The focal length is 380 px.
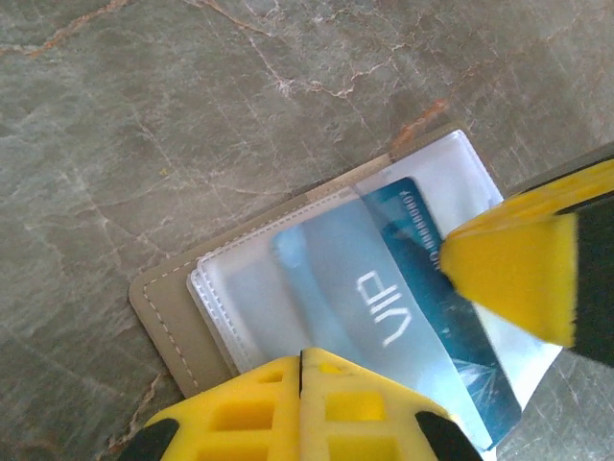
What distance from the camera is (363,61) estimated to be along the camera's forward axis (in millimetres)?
154

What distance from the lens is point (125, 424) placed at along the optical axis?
81 millimetres

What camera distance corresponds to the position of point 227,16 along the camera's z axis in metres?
0.124

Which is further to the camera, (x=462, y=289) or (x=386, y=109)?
(x=386, y=109)

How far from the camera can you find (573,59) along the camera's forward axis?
0.931 ft

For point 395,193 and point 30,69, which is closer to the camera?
point 30,69

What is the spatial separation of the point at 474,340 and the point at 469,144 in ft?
0.279

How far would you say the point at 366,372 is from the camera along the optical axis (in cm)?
7.8

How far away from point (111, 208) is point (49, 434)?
4.9 cm

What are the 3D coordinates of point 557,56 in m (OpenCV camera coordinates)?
(0.184, -0.126, 0.269)

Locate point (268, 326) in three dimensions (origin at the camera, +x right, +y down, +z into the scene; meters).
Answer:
(-0.009, 0.025, 0.099)

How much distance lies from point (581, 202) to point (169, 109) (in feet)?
0.359

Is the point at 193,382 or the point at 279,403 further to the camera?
the point at 193,382

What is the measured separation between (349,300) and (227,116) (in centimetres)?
6.5

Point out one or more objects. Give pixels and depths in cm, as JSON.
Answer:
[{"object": "blue credit card", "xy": [455, 355], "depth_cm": 11.6}]

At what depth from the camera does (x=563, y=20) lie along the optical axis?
0.967 feet

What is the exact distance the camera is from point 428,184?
0.140 m

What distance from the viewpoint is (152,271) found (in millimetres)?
92
